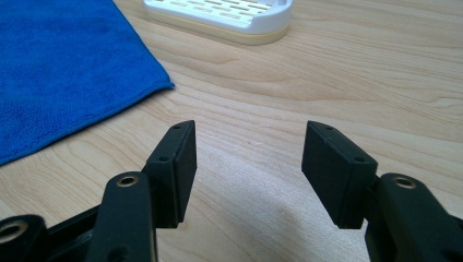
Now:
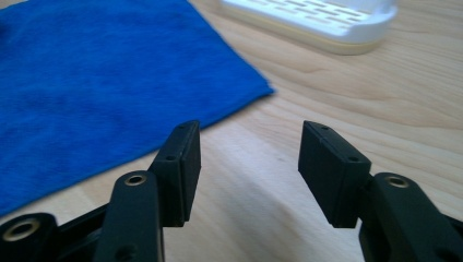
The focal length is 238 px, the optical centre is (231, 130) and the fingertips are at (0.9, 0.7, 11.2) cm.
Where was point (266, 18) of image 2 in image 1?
[185, 17]
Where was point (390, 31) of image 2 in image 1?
[297, 20]
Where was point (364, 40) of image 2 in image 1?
[268, 30]
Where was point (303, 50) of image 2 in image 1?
[218, 44]
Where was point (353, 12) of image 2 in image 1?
[262, 6]
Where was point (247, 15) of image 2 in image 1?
[169, 17]
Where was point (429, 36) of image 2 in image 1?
[329, 23]
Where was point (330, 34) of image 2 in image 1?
[238, 27]
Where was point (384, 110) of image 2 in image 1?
[283, 90]
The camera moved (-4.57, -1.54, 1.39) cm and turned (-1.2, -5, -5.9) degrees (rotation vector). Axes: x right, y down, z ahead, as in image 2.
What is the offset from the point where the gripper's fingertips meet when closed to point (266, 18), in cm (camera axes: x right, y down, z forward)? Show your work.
Match in image 1: (185, 17)
Lens distortion: small
With the camera's turn undone = (185, 17) rotated by (1.2, 5, 5.9) degrees = (218, 9)
Shift in x = 218 - 266 = -48 px
Pixels from centre = 218 - 231 = -13 px
Depth = (focal length * move right - pixels from centre * move ahead) / shift = (238 * (-4.57) - (-13) * 1.39) / (-48) = (-1087.66 - (-18.07)) / (-48) = -1069.59 / (-48) = 22.3 cm
Right of the camera ≈ 3.4 cm
Down from the camera ≈ -10.6 cm
From the fingertips = (right, down, depth) - fingertips = (3.4, -10.6, 22.3) - (0.9, 0.7, 11.2) = (2.5, -11.3, 11.1) cm
Would closing now pinch that exact spot? no
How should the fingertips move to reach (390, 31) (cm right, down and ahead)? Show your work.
Match in image 1: (297, 20)
Lens distortion: small
With the camera's turn undone = (297, 20) rotated by (1.2, 5, 5.9) degrees = (333, 19)
Shift in x = 333 - 390 = -57 px
Pixels from centre = 333 - 231 = 102 px
Depth = (focal length * move right - pixels from centre * move ahead) / shift = (238 * (-4.57) - 102 * 1.39) / (-57) = (-1087.66 - 141.78) / (-57) = -1229.44 / (-57) = 21.6 cm
Right of the camera ≈ 14.6 cm
Down from the camera ≈ -9.2 cm
From the fingertips = (right, down, depth) - fingertips = (14.6, -9.2, 21.6) - (0.9, 0.7, 11.2) = (13.7, -9.9, 10.4) cm
Would closing now pinch that exact spot? no
